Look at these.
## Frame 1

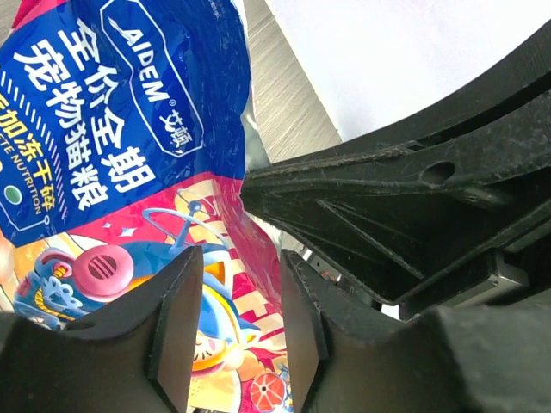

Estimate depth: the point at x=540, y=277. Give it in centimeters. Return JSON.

{"answer_cm": 11.5}

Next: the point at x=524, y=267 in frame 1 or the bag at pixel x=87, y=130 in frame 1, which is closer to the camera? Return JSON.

{"answer": "point at x=524, y=267 in frame 1"}

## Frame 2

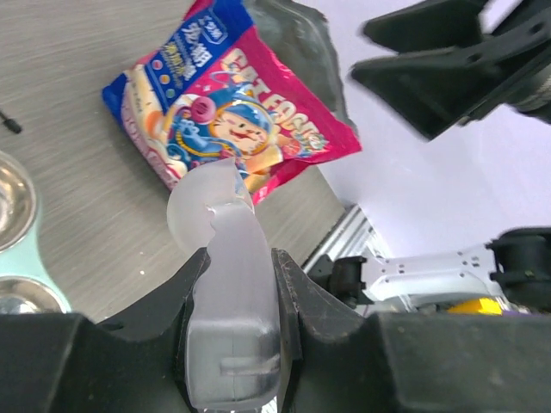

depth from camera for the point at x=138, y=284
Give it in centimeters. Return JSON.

{"answer_cm": 53.1}

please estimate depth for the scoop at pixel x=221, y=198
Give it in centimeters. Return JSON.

{"answer_cm": 18.4}

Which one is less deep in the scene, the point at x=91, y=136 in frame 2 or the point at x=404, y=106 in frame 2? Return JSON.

{"answer": "point at x=404, y=106 in frame 2"}

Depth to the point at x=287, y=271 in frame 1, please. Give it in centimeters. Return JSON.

{"answer_cm": 11.5}

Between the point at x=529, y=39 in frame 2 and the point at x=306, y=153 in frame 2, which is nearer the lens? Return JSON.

{"answer": "point at x=529, y=39 in frame 2"}

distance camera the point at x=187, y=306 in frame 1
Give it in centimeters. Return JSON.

{"answer_cm": 10.5}

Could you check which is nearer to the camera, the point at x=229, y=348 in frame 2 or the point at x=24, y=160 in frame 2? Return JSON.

{"answer": "point at x=229, y=348 in frame 2"}

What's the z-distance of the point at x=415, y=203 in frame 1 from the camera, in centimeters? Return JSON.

{"answer_cm": 13.0}

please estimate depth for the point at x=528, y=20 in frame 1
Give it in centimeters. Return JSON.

{"answer_cm": 46.1}

